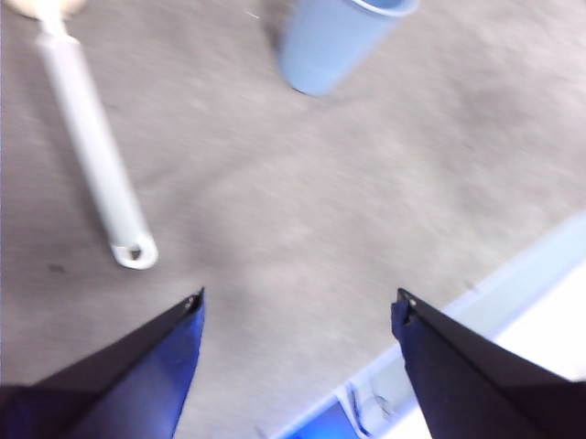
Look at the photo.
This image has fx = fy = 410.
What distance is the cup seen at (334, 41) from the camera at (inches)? It's roughly 12.6 in from the lens.
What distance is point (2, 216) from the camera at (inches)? It's roughly 9.5 in from the lens.
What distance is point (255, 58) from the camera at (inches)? It's roughly 14.5 in from the lens.
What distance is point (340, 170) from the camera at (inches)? It's roughly 14.0 in from the lens.
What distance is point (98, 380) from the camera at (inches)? It's roughly 3.1 in from the lens.
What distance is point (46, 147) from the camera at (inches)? It's roughly 10.5 in from the lens.
